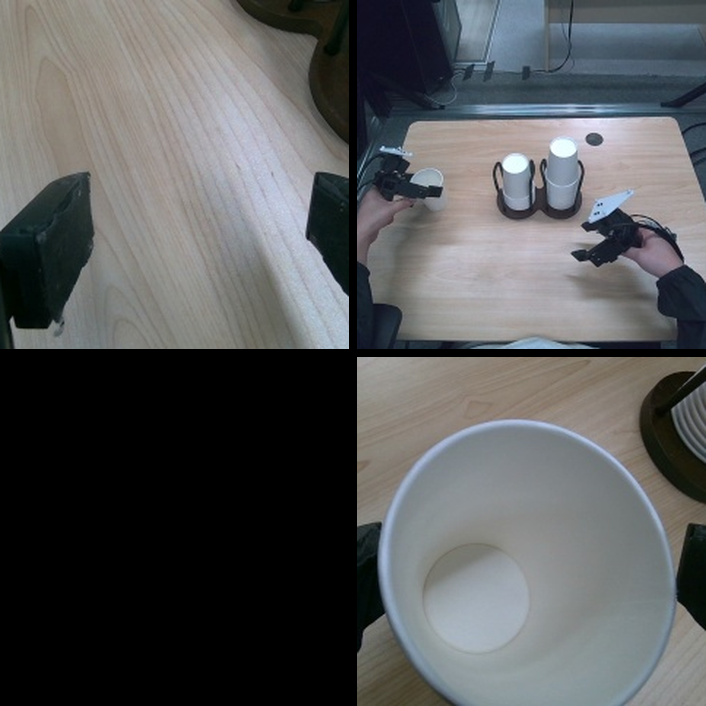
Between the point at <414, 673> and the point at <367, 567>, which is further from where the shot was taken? The point at <414, 673>
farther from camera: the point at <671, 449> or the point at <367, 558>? The point at <671, 449>
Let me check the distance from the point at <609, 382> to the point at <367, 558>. 223 millimetres
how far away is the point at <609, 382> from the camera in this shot 237 millimetres
